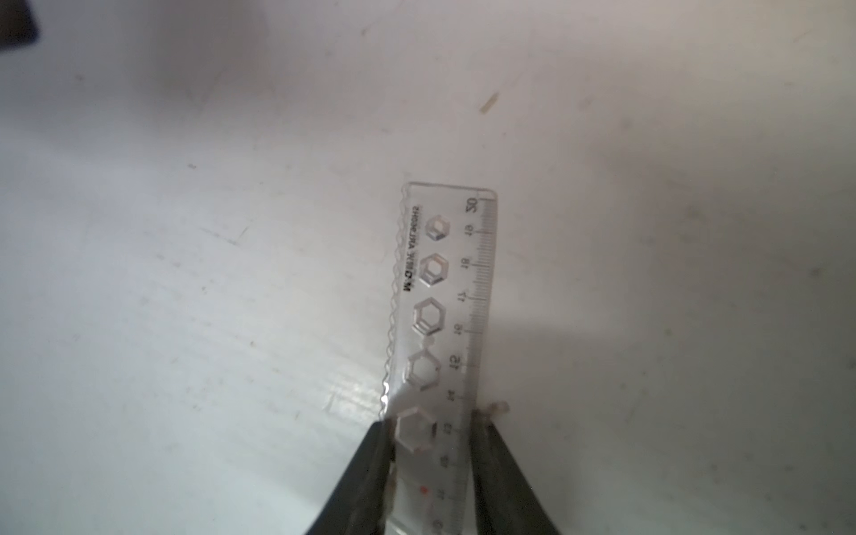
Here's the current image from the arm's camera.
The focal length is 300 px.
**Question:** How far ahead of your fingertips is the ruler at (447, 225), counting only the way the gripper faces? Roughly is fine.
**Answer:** Around 2 cm forward.

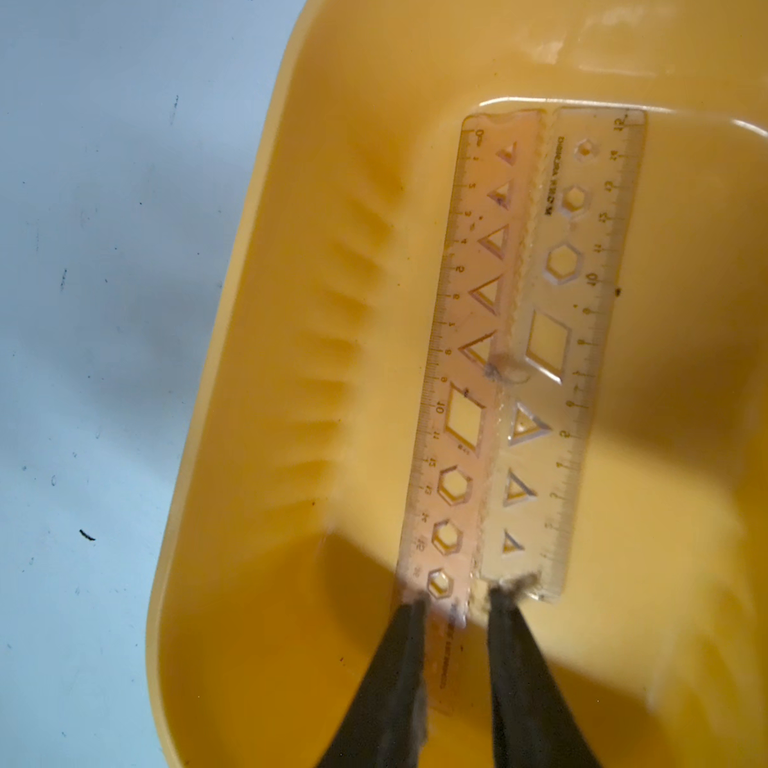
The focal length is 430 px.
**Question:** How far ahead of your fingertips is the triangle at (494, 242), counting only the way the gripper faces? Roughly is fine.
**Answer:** Around 10 cm forward.

